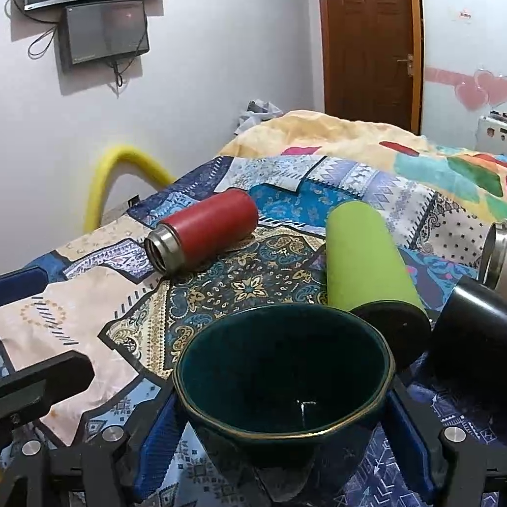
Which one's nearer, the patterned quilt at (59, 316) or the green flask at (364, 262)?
the green flask
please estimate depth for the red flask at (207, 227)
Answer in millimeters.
293 mm
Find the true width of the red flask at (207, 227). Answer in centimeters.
5.9 cm
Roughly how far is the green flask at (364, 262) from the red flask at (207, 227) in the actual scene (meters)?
0.167 m
